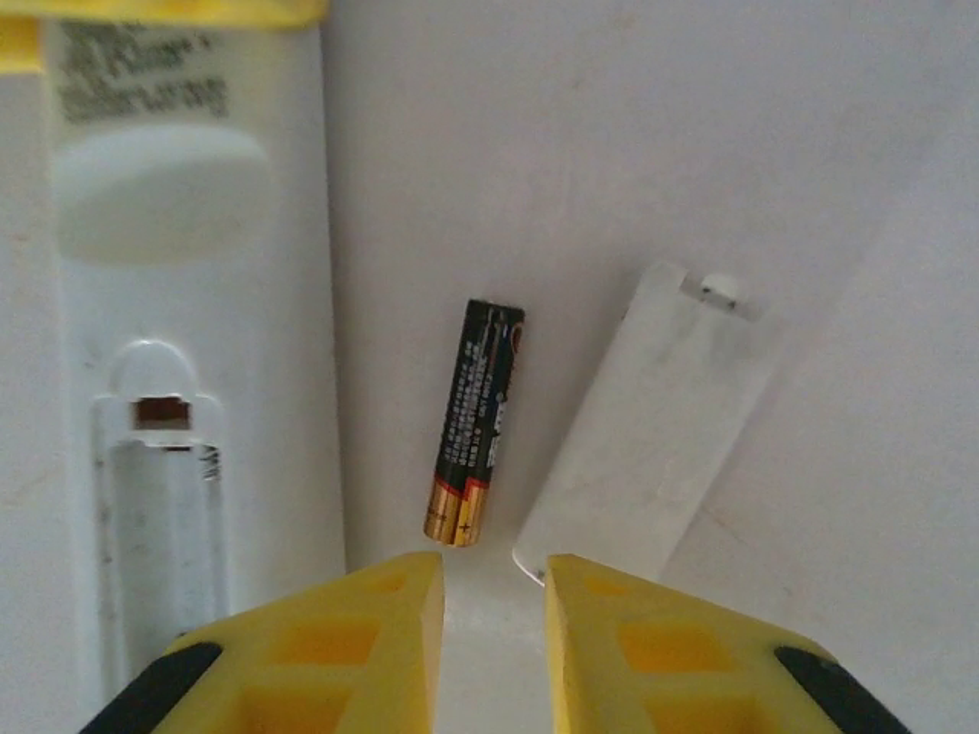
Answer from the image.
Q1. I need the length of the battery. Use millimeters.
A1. I'd say 43 millimetres.

